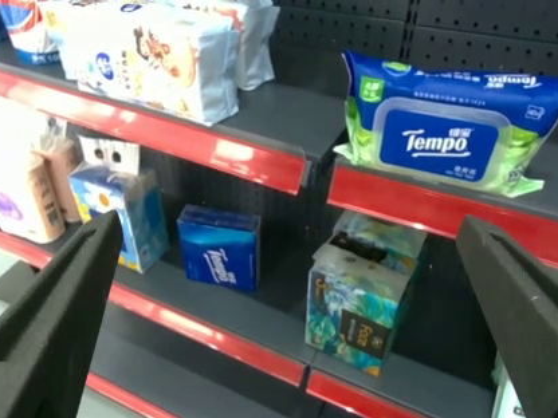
breadth of the small blue box at (x=220, y=248) (mm) = 158
which farther the small blue box at (x=220, y=248) or the teal box at (x=360, y=295) = small blue box
real distance the small blue box at (x=220, y=248) to the teal box at (x=360, y=295) (mm) = 309
